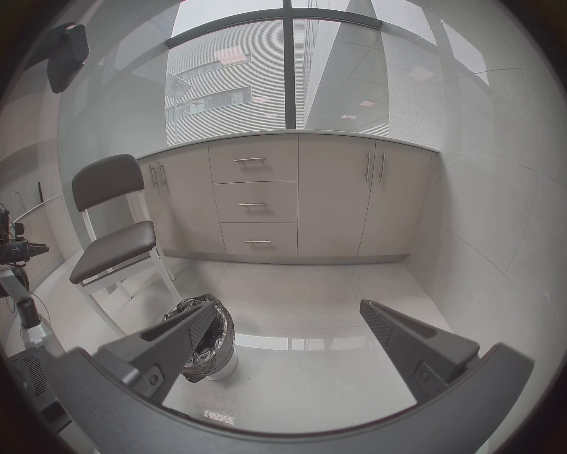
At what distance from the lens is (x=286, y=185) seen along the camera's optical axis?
2.411 feet

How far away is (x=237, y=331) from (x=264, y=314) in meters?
0.150

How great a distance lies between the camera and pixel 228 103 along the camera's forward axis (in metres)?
1.005

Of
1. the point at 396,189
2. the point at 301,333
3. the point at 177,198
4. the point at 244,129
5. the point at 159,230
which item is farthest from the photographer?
the point at 244,129

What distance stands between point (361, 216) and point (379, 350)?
2.114 feet

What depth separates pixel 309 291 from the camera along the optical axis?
0.805m

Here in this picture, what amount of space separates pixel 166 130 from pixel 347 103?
162.7 cm

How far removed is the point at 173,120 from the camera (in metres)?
1.064

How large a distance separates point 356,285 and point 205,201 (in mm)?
992

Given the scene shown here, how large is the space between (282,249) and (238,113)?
3.699ft

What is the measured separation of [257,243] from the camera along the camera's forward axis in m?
0.897

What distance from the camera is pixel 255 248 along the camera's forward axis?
913mm

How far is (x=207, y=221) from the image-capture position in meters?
0.856

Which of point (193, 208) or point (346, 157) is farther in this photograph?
point (193, 208)

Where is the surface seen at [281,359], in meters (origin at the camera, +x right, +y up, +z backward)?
(-0.006, -0.514, -0.482)

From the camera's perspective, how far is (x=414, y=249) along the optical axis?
824 mm

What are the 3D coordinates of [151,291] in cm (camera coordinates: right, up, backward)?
(-84.4, -40.7, -74.0)

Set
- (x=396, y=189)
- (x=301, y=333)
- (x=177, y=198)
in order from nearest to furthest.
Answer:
(x=301, y=333), (x=396, y=189), (x=177, y=198)

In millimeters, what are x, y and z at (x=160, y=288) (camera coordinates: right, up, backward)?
(-790, -392, -775)

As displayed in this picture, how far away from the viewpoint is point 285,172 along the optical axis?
0.705 meters

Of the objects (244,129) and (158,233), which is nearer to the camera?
(158,233)

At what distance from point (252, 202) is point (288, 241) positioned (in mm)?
297

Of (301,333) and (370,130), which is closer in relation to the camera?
(301,333)
